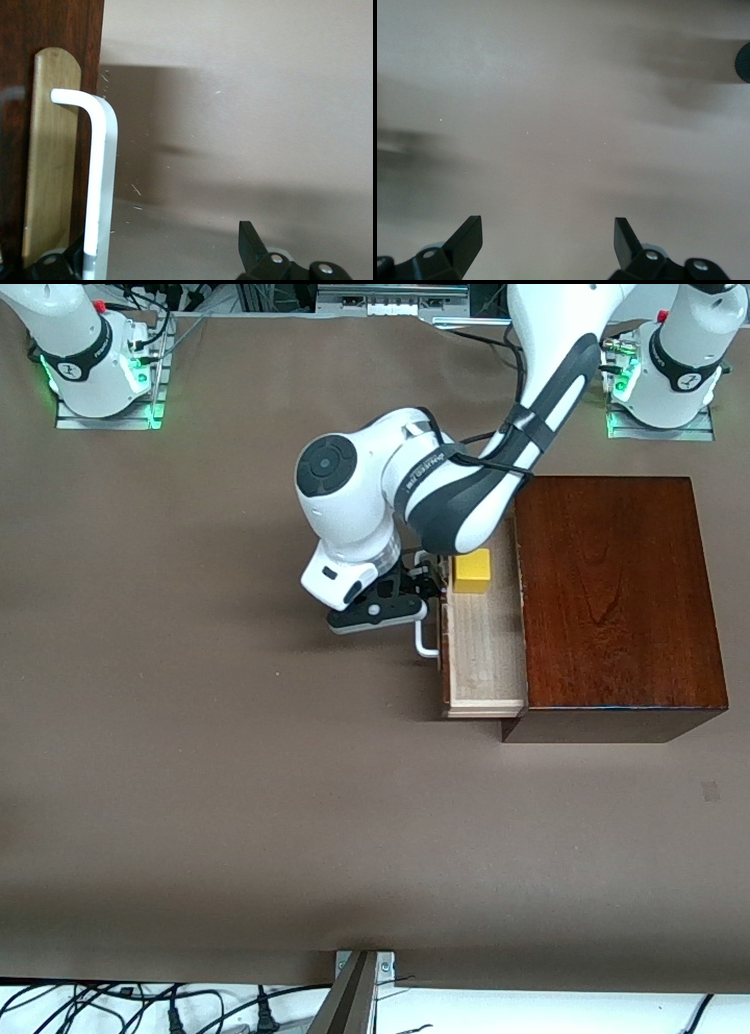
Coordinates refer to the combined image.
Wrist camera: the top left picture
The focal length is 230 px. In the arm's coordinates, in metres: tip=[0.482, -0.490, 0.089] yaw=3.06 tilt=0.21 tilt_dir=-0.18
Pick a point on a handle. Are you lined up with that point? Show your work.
Handle: at (99, 186)
Where the gripper would land: (196, 190)
Offset right in the image ~ -0.017 m
Offset up in the image ~ 0.046 m
Image right, in the arm's axes = (cos(yaw), sin(yaw)) = (cos(3.06), sin(3.06)) = (-0.997, 0.082)
Image up, in the arm's axes = (-sin(yaw), cos(yaw)) = (-0.082, -0.997)
Move = offset right * image right + offset up * image up = -0.017 * (-0.997, 0.082) + 0.046 * (-0.082, -0.997) = (0.013, -0.047) m
Goal = tip + move = (0.482, -0.490) + (0.013, -0.047) = (0.495, -0.537) m
Distance to move = sqrt(0.013**2 + (-0.047)**2) = 0.049 m
Lined up (within 0.02 m)? 0.049 >= 0.02, so no
